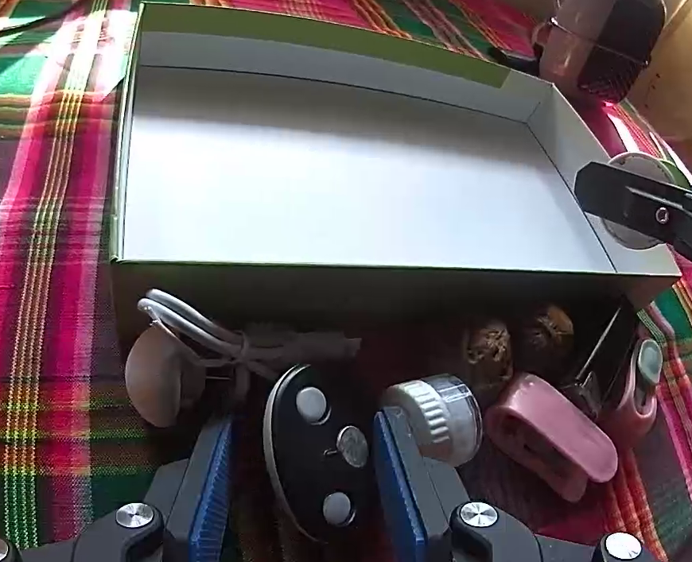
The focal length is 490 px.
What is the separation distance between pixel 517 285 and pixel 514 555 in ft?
0.344

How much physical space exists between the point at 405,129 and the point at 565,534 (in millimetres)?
194

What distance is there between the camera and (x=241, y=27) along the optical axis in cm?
20.4

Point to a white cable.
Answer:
[216,338]

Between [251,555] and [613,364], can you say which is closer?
[251,555]

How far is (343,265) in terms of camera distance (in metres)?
0.124

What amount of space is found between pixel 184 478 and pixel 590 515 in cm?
14.4

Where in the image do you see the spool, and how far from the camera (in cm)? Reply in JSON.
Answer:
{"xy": [642, 171], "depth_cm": 14.4}

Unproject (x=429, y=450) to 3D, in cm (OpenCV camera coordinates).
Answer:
(2.1, 4.2, 11.6)

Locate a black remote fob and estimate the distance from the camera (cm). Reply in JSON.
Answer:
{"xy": [320, 453], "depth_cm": 11.0}

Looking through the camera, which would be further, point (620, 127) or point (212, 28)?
point (620, 127)

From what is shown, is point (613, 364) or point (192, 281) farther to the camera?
point (613, 364)

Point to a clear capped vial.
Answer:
(439, 417)

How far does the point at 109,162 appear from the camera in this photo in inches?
6.54

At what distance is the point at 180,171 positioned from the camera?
0.171m

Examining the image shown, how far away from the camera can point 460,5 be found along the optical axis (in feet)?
1.469

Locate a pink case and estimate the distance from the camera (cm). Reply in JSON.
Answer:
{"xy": [550, 445], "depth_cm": 13.4}

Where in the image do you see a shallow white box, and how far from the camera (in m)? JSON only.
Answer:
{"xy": [344, 187], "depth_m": 0.197}

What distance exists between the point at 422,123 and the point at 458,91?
40 mm

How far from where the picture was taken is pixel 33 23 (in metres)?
0.207

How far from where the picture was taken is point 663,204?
0.422 feet

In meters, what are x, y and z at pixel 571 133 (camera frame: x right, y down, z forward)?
(0.137, -0.089, 0.264)

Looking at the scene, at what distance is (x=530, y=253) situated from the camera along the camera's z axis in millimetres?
217
